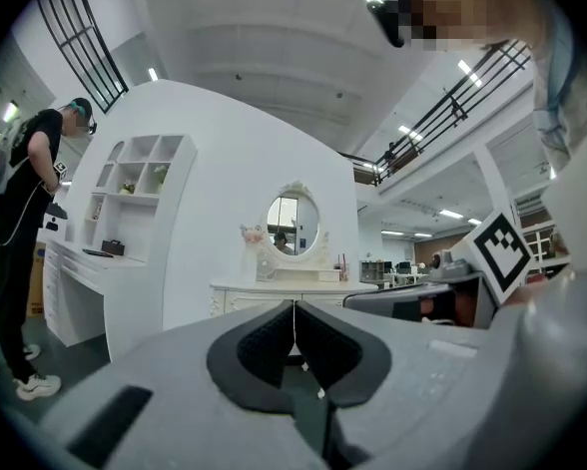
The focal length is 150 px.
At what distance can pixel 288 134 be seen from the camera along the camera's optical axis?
146.5 cm

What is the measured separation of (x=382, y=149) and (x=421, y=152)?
2297 millimetres

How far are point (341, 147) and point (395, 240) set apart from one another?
4536 mm

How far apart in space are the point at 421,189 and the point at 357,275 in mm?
3187

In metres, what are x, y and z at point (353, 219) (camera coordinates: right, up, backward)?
(0.599, 0.156, -1.428)

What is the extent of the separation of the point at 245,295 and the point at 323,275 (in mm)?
614

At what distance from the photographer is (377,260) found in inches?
194.92

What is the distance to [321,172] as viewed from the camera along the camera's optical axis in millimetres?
1451

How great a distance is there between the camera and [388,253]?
5.68 m

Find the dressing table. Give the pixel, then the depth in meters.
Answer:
(275, 295), 0.743 meters

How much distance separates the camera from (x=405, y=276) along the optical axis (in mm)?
5644

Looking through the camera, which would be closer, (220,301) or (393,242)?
(220,301)

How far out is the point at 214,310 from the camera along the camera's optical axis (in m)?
0.68

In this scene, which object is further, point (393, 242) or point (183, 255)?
point (393, 242)

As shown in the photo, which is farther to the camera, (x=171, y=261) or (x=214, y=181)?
(x=214, y=181)

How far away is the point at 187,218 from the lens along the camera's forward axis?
1.13 metres

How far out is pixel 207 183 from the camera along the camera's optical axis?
121.0 centimetres

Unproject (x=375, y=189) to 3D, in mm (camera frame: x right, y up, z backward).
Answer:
(2277, 1257, -3745)
